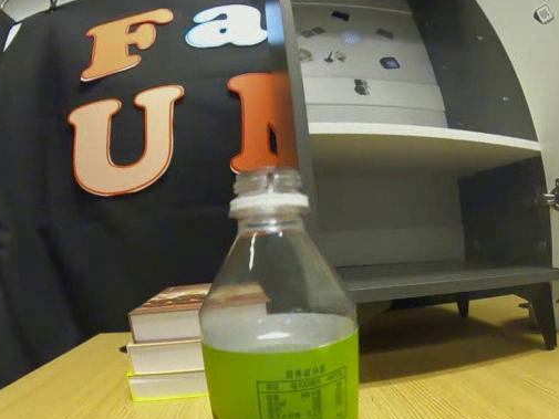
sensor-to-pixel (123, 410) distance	30.8 cm
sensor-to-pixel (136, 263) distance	77.4 cm
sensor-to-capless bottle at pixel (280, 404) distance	9.4 cm
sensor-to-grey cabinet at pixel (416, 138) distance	38.8 cm
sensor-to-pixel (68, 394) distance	34.5 cm
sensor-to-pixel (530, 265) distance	41.0 cm
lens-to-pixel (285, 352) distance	9.8 cm
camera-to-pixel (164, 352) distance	35.8 cm
